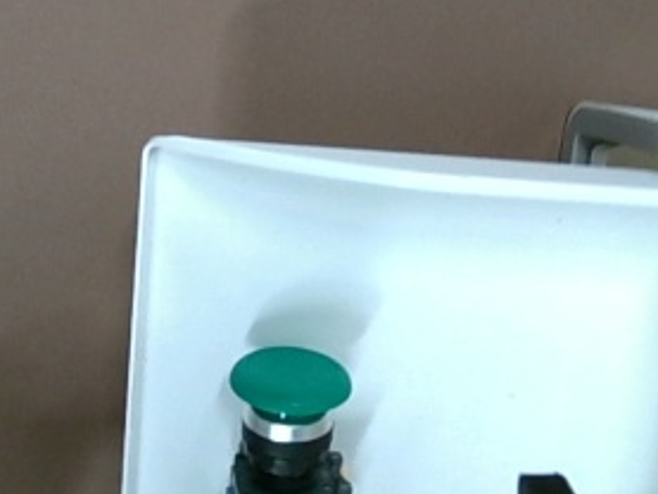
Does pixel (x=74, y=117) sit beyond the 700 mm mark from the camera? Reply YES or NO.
NO.
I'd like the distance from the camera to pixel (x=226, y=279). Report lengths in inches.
Approximately 11.9 in.
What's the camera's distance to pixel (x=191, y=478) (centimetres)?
About 32.0 cm from the camera.
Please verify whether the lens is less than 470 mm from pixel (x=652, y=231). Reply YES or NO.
YES.
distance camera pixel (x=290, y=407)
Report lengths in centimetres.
The depth is 28.4 cm.
